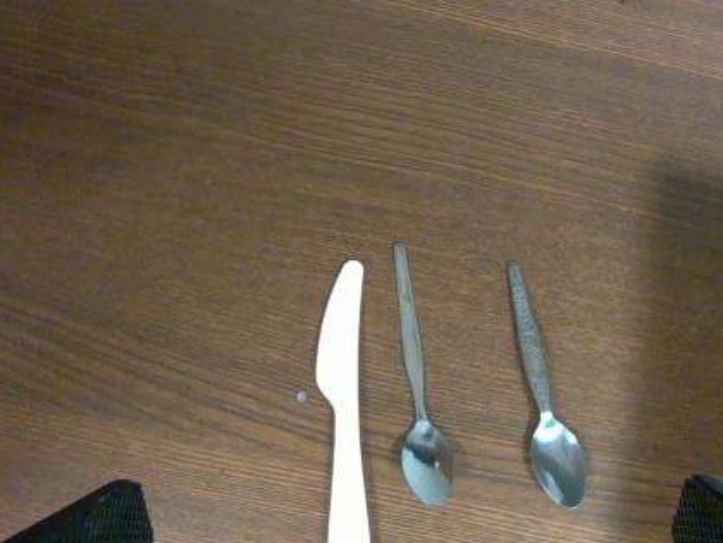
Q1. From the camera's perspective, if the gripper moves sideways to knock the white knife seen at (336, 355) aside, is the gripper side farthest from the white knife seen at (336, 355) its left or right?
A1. right

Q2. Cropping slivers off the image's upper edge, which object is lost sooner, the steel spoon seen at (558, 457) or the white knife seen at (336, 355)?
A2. the white knife

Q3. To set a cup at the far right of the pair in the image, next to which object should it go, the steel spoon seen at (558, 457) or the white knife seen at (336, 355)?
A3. the steel spoon

